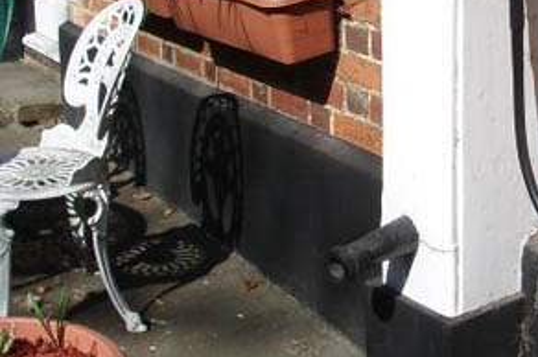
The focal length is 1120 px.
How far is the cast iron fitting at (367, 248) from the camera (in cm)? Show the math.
Edges: (328, 270), (418, 231)
Actual size ~ 19.6 cm
Size in the image = sqrt((418 - 328)**2 + (270 - 231)**2) = 98 px
Depth = focal length * actual size / size in the image = 1120 * 19.6 / 98 = 224.0 cm
